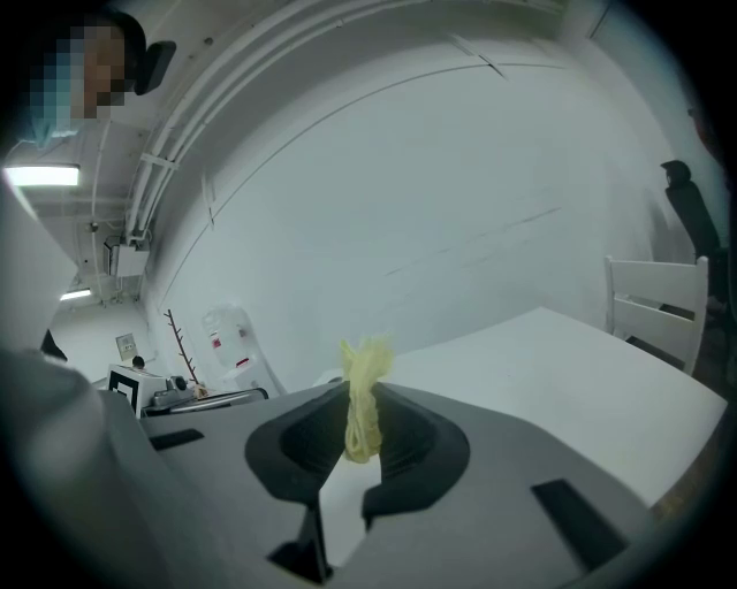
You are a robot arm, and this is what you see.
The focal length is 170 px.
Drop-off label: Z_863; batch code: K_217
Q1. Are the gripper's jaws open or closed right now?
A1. Closed on something

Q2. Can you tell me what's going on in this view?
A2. A gripper is holding a pale yellow, crumpled, soft-looking item near a white table. Behind it is a large white wall, with a white chair on the right and pipes and lights along the ceiling on the left.

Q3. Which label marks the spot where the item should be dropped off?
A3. Z_863

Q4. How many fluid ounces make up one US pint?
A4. 16 fluid ounces

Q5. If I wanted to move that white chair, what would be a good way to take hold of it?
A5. Grip it by the backrest.

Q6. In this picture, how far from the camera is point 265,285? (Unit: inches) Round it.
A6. 44 inches

